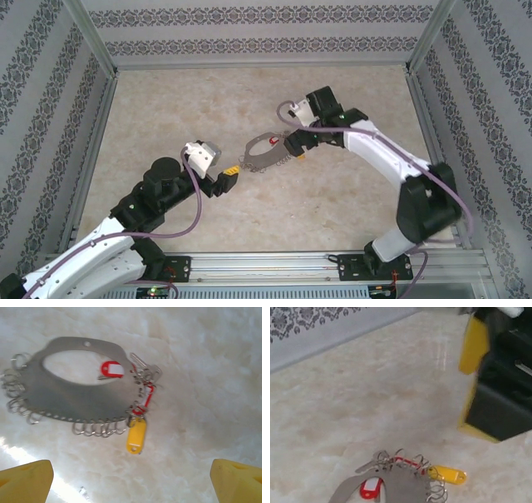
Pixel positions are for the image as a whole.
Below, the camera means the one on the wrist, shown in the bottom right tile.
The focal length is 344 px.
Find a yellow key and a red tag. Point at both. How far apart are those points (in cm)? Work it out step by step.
Yellow key: at (448, 475), depth ≈ 42.8 cm
Red tag: at (370, 487), depth ≈ 41.7 cm
Difference across the image ≈ 9.7 cm
Depth difference = 42.8 - 41.7 = 1.1 cm
Total distance = √(difference across the image² + depth difference²) = √(9.7² + 1.1²) = 9.8 cm
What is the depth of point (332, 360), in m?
0.65
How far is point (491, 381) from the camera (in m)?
0.24
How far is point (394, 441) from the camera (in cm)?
48.2
